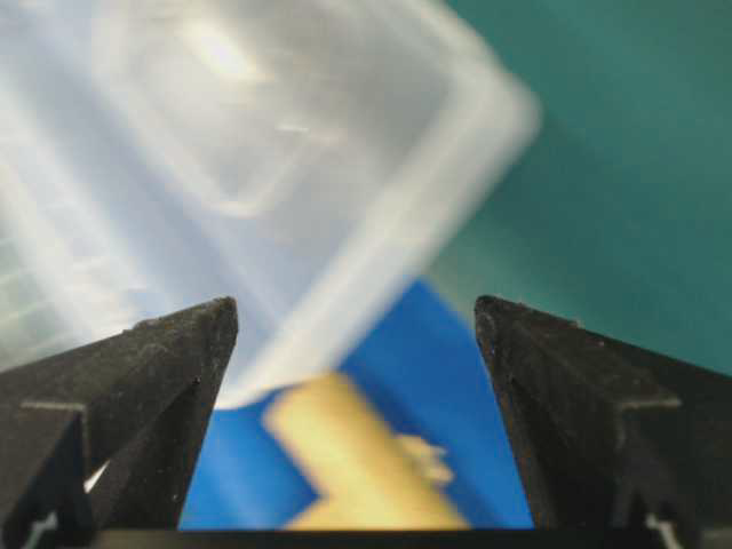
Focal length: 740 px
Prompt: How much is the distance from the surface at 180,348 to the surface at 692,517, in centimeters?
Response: around 7.9 centimeters

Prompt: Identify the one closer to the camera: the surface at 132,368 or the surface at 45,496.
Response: the surface at 45,496

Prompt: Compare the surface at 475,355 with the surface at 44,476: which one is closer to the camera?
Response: the surface at 44,476

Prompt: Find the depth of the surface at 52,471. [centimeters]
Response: around 8.2 centimeters

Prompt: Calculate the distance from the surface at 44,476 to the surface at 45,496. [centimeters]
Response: around 0.3 centimeters

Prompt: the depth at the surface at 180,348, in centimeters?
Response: around 12.1 centimeters

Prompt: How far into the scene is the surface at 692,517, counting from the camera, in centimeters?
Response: around 7.7 centimeters

